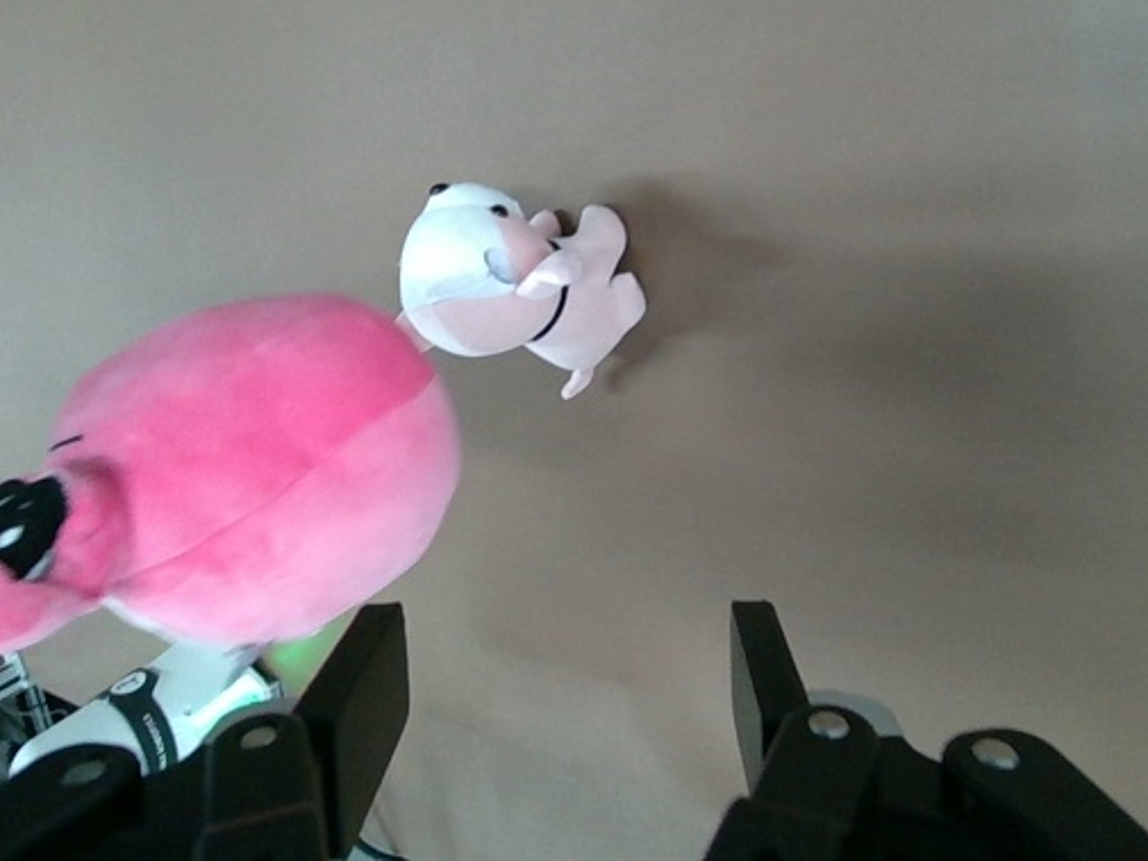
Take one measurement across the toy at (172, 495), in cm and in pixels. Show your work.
Actual span: about 13.5 cm
Endpoints: (166, 325), (178, 639)
Span in the image = sqrt((178 - 166)^2 + (639 - 325)^2) = 314 px
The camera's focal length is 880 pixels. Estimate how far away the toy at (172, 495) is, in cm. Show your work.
Depth = focal length * actual span / span in the image = 880 * 13.5 / 314 = 37.8 cm
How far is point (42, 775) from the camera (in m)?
0.103
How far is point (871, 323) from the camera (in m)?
0.585
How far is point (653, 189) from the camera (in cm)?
64.0
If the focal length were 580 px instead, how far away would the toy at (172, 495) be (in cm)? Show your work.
Depth = focal length * actual span / span in the image = 580 * 13.5 / 314 = 24.9 cm
